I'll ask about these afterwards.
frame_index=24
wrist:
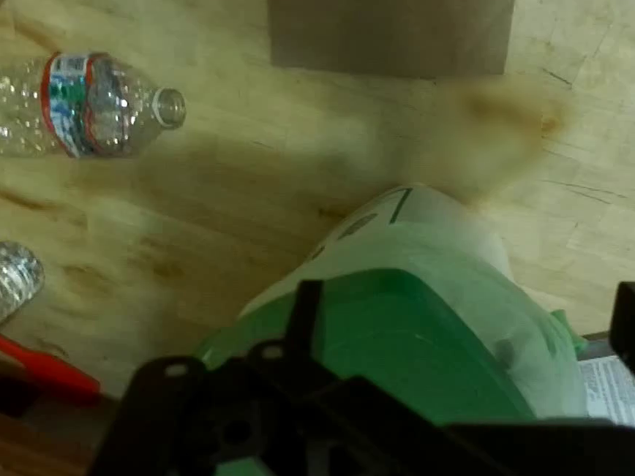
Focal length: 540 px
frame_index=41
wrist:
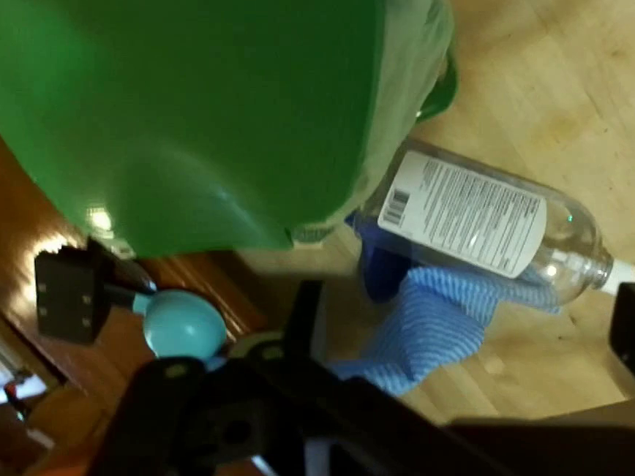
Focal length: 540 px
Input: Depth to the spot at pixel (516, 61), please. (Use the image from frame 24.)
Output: 35.5 cm.
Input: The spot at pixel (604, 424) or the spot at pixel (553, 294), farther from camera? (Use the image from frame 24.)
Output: The spot at pixel (553, 294).
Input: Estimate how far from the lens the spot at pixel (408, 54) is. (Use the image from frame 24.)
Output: 37.1 cm.
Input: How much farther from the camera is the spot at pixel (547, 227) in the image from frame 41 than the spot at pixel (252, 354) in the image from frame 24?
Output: 31.5 cm.
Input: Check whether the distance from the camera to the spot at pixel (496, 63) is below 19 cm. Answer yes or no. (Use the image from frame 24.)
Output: No.
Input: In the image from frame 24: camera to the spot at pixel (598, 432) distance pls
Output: 9.0 cm.
